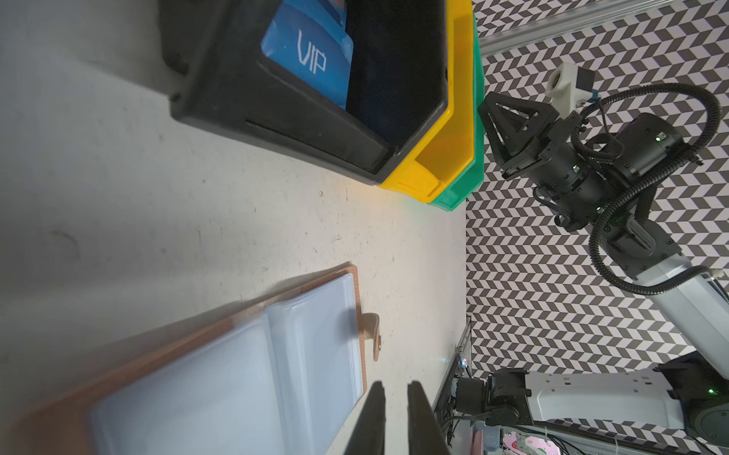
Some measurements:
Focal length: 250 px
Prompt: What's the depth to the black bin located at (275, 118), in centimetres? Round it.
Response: 9 centimetres.

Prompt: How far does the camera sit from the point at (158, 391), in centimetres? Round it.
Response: 9 centimetres.

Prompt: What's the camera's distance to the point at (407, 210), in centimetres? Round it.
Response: 33 centimetres.

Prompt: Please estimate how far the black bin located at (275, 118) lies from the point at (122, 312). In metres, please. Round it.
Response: 0.08 metres.

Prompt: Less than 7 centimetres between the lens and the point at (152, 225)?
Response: Nope.

